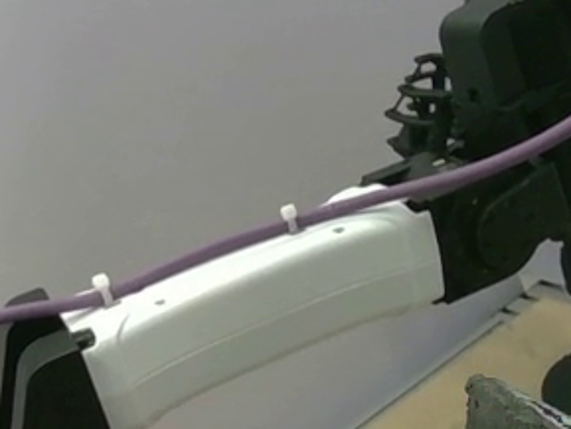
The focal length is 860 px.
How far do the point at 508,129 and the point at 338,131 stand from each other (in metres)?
0.398

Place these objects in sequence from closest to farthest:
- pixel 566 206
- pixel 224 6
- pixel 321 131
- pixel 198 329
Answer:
1. pixel 198 329
2. pixel 566 206
3. pixel 224 6
4. pixel 321 131

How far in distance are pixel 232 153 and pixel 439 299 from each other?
15.04 inches

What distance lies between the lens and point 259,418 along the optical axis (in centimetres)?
83.5

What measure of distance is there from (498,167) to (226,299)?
0.471ft

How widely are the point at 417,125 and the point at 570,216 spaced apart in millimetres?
203

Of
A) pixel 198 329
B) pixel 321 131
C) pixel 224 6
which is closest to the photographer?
pixel 198 329

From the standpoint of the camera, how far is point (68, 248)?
0.716 m

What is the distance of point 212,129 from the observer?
76.8 cm

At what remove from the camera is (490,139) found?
457 mm

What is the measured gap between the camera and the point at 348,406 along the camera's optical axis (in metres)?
0.890

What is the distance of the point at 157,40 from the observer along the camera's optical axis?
2.392 feet

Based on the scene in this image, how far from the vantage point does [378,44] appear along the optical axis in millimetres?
846

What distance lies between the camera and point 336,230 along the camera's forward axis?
1.349 ft

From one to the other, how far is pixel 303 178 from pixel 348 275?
1.385 ft

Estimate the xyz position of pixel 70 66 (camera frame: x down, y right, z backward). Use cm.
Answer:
(-11.9, -17.5, -69.4)

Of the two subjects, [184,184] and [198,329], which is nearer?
[198,329]

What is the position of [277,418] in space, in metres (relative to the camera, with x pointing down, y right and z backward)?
(0.204, -0.009, -0.847)

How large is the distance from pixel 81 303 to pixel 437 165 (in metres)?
0.195

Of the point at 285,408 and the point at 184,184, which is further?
the point at 285,408

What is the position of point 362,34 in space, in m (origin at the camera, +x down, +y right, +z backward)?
(-0.167, 0.070, -0.835)

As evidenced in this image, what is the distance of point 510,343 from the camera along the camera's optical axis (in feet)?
2.856

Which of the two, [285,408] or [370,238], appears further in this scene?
[285,408]
